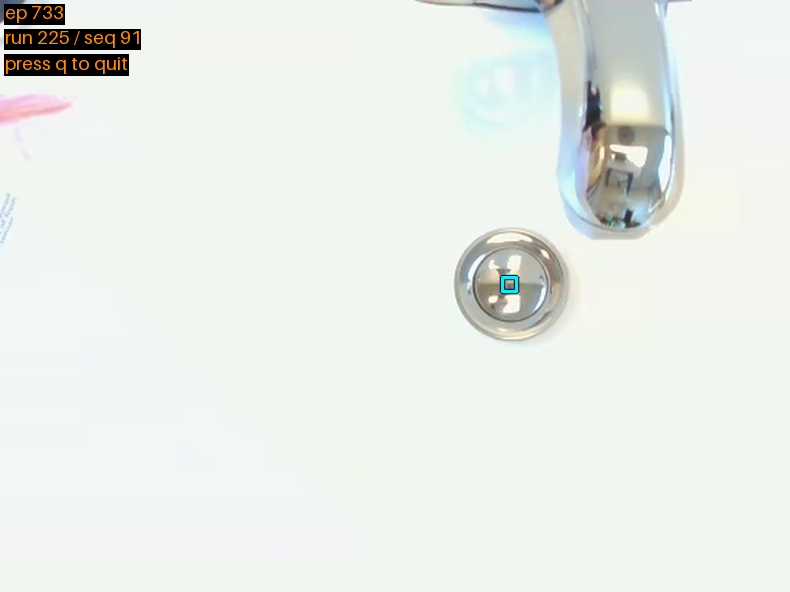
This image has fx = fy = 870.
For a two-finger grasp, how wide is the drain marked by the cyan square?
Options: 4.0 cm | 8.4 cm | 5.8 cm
5.8 cm
